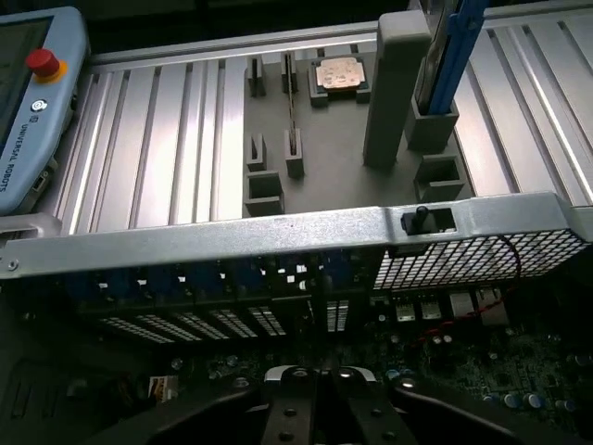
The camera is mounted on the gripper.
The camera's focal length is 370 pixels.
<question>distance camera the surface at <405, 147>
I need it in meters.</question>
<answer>About 0.359 meters from the camera.</answer>
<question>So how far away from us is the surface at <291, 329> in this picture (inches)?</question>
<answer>9.5 inches from the camera.</answer>
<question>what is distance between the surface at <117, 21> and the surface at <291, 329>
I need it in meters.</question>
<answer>Around 1.864 meters, point to point.</answer>
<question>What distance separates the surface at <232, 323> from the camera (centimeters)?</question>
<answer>Maybe 21.6 centimeters.</answer>
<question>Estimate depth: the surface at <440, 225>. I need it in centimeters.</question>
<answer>That's 13.9 centimeters.</answer>
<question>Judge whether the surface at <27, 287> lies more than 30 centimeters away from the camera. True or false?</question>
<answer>false</answer>
